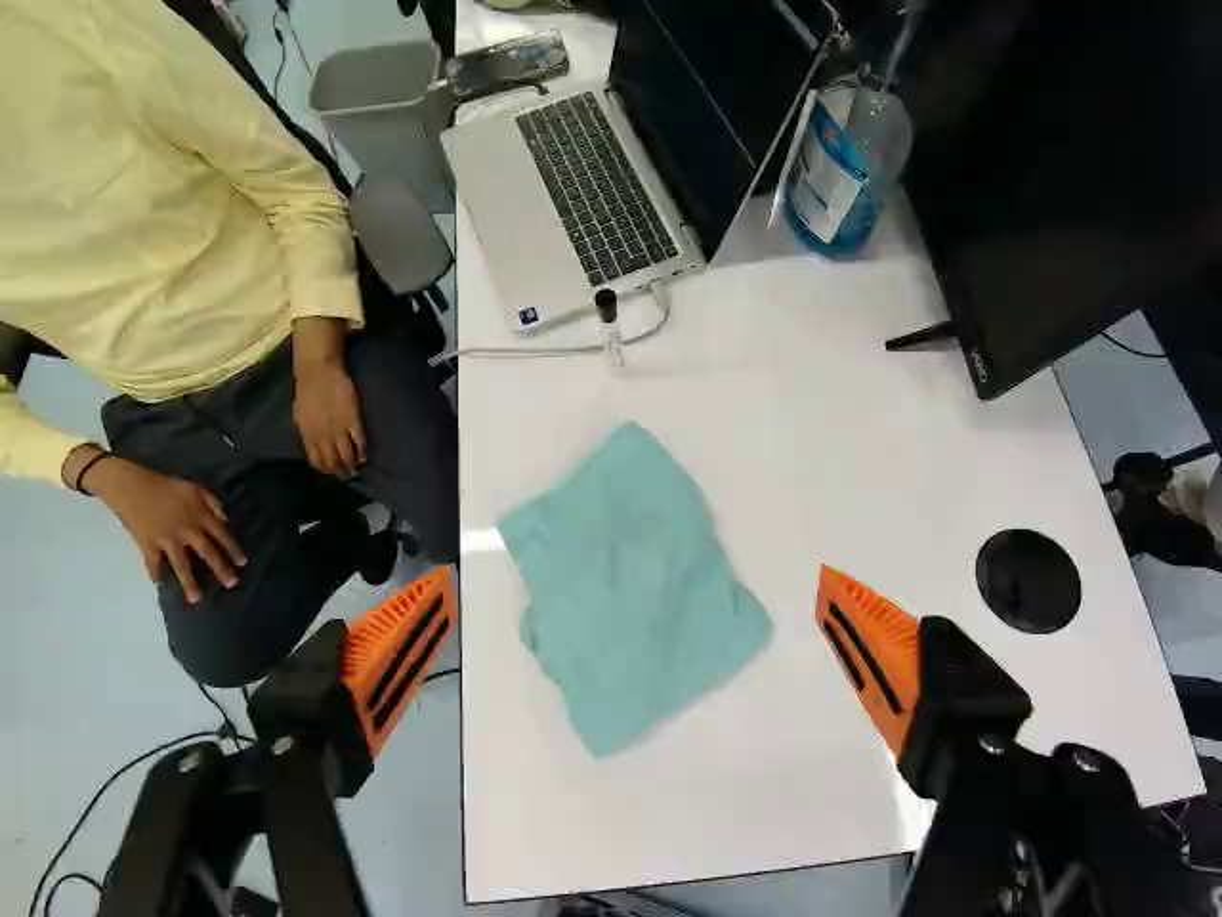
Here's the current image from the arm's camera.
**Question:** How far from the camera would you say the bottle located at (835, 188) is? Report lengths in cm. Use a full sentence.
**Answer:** The bottle located at (835, 188) sits 43.1 centimeters from the camera.

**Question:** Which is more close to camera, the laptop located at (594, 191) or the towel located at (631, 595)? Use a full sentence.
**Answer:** Out of the laptop located at (594, 191) and the towel located at (631, 595), closest to the camera is the towel.

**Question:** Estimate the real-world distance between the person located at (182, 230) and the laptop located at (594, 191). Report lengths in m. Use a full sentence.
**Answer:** Going straight from the person located at (182, 230) to the laptop located at (594, 191) covers 0.504 meters.

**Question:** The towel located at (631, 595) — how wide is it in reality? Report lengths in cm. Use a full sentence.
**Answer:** Side to side, the width of the towel located at (631, 595) is about 19.4 centimeters.

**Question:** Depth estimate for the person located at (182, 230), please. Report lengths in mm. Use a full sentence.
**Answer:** The range from the camera to the person located at (182, 230) is 541 millimeters.

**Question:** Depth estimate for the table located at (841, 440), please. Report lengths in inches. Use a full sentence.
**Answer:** The table located at (841, 440) lies at roughly 17.4 inches from the camera.

